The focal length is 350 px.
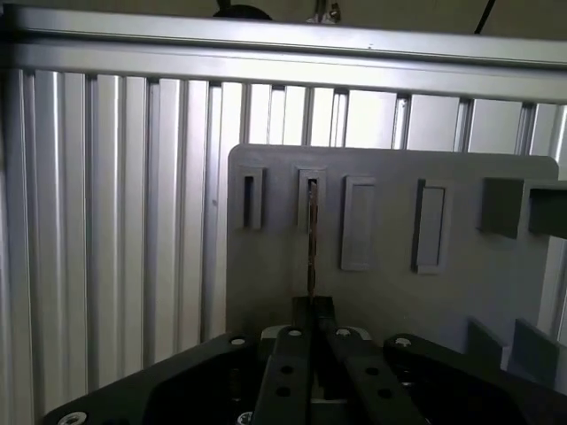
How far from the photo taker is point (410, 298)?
0.229 metres

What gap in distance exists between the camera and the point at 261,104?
221mm

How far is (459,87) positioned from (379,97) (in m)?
0.050

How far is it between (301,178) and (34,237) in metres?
0.186

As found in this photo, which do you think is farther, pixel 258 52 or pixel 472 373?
pixel 258 52

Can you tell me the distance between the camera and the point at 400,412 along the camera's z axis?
0.234 feet

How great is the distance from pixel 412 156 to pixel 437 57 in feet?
0.206

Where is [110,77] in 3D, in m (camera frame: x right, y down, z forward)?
(-0.110, -0.088, 0.220)

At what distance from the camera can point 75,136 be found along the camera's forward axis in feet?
0.739

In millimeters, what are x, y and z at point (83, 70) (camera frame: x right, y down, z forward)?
(-128, -93, 220)

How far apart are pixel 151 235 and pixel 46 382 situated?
0.135m

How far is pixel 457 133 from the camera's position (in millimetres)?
222

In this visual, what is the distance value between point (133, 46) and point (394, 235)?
20.4 centimetres

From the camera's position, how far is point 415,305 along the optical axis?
22.9 centimetres

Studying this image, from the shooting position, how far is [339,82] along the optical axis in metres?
0.218

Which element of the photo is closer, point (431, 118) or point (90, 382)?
point (431, 118)

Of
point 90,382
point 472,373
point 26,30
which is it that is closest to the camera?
point 472,373

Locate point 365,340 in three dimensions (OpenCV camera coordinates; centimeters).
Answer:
(2.7, 4.1, 11.4)

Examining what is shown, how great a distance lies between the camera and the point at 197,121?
22.3cm

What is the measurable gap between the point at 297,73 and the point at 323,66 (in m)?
0.017

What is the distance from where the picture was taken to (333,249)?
0.224 m

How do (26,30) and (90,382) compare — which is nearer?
(26,30)

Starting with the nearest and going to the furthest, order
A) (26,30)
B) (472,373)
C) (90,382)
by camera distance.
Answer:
(472,373)
(26,30)
(90,382)
